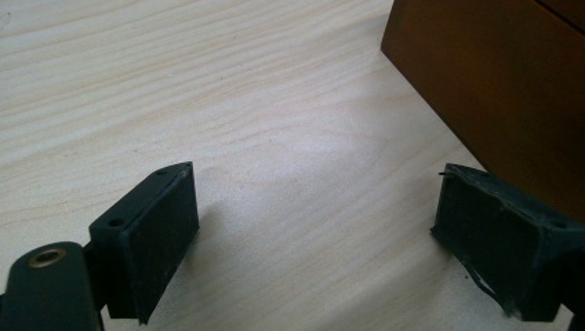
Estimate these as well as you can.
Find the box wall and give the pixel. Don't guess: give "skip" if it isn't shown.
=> (x=497, y=88)
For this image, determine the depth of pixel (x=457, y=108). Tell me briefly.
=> From where the picture was taken, pixel (x=457, y=108) is about 111 millimetres away.
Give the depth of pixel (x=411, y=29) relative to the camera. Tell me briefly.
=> The camera sees pixel (x=411, y=29) at a depth of 116 millimetres.
